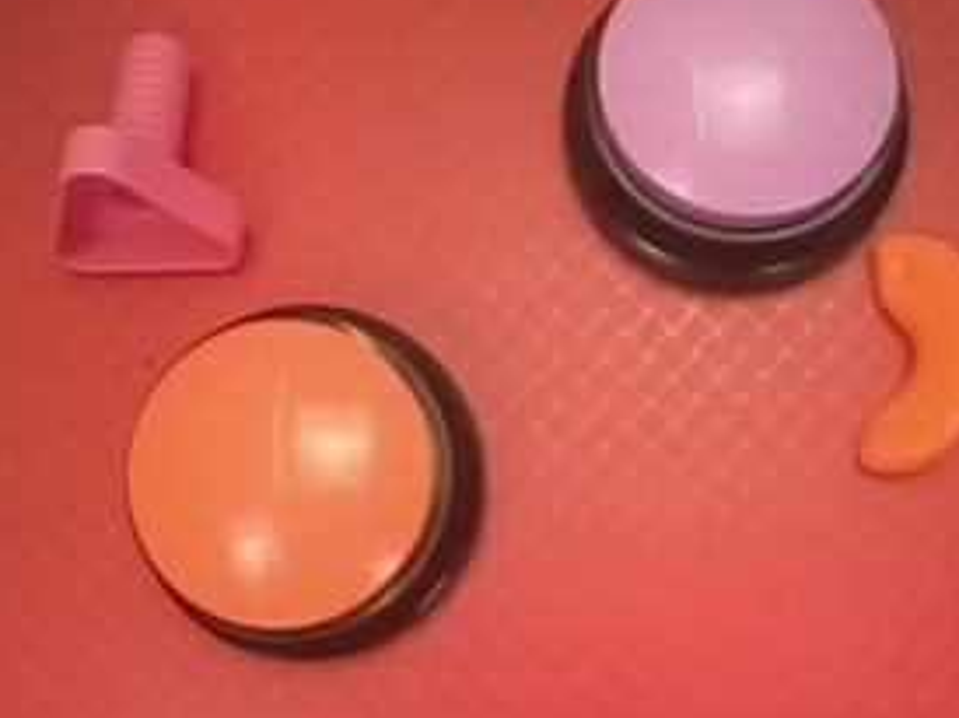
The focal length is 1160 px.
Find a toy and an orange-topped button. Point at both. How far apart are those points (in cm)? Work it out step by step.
Toy: pixel (148, 183), depth ≈ 26.3 cm
Orange-topped button: pixel (288, 478), depth ≈ 25.5 cm
Offset in the image plane ≈ 7.7 cm
Depth offset = 26.3 - 25.5 = 0.8 cm
Total distance = sqrt(offset in the image plane^2 + depth offset^2) = sqrt(7.7^2 + 0.8^2) = 7.7 cm
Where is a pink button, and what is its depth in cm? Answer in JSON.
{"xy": [740, 96], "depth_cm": 26.4}
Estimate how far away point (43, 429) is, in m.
0.29
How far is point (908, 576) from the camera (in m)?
0.29
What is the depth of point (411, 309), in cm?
29.4
